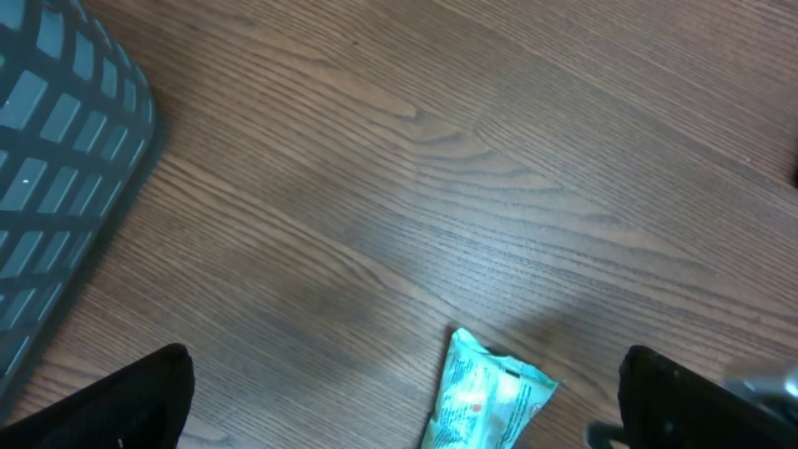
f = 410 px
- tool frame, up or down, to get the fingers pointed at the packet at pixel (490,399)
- Down.
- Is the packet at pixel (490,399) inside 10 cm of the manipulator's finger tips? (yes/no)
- No.
